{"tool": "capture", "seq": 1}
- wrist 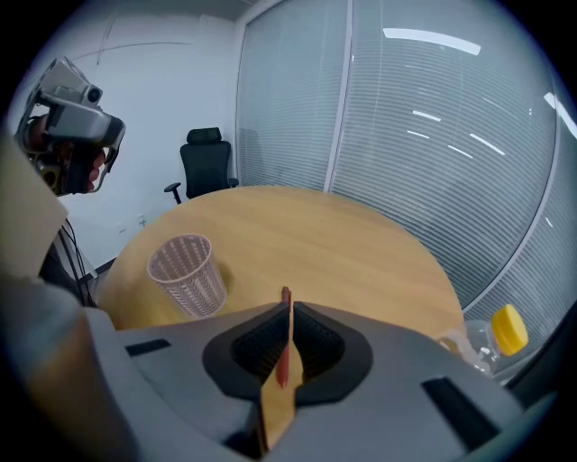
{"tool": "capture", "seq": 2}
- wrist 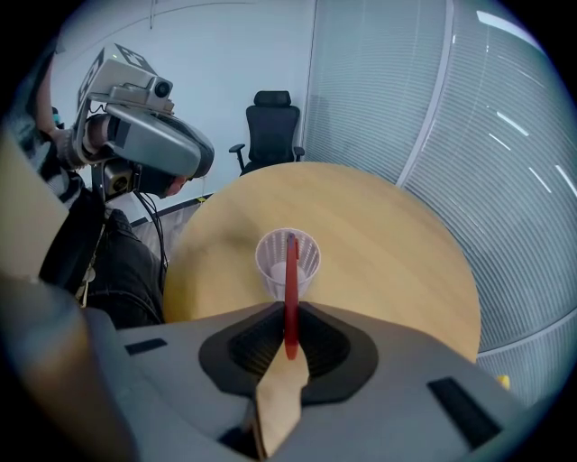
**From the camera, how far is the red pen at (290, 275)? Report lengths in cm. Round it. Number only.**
13

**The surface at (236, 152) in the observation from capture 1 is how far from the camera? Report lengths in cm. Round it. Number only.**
123

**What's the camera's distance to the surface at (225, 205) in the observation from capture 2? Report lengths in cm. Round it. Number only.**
38

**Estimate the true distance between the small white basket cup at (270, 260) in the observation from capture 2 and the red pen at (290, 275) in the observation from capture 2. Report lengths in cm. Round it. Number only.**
10

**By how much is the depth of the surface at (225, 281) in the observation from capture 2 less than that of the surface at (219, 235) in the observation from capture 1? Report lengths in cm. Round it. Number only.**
10

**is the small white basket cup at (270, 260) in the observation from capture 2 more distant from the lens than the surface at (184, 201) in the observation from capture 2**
no

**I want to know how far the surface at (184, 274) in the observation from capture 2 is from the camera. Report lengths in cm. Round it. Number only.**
23

